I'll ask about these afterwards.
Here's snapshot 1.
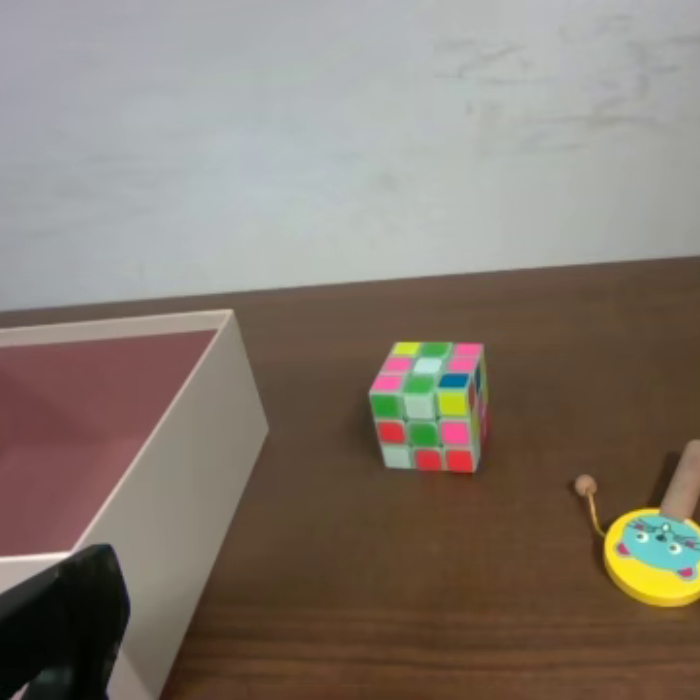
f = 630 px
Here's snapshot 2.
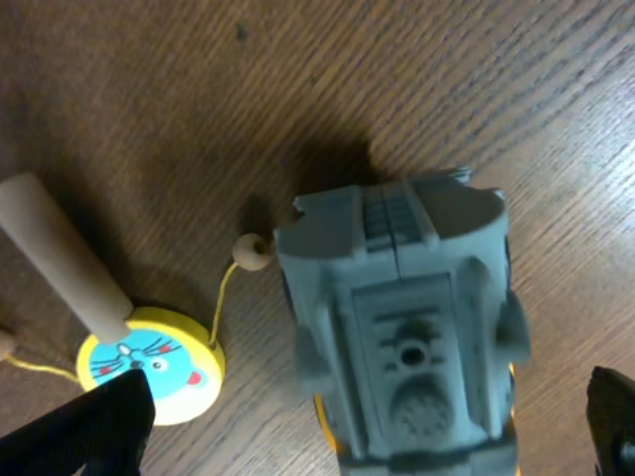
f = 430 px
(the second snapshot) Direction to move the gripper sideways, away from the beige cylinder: right.
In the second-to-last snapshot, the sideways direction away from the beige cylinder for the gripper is left.
